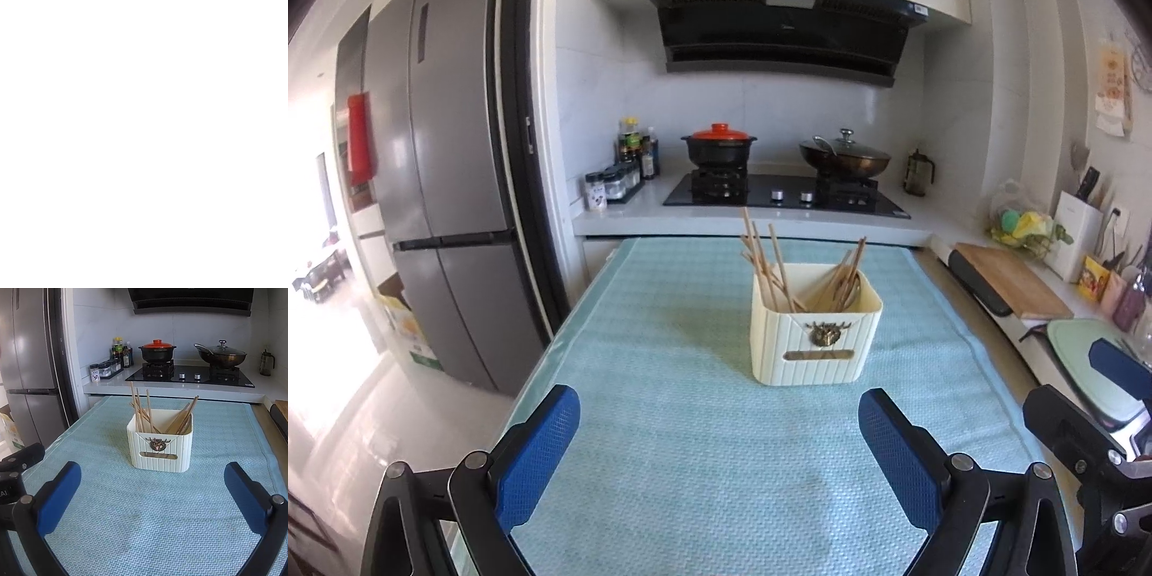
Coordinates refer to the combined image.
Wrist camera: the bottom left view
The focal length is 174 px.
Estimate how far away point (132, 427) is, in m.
0.458
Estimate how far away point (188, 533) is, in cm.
27.9
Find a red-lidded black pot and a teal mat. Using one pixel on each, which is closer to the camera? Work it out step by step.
Red-lidded black pot: pixel (157, 350), depth ≈ 102.5 cm
Teal mat: pixel (155, 512), depth ≈ 33.6 cm
Compare the depths: 33.6 < 102.5
Closer: teal mat
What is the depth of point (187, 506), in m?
0.340
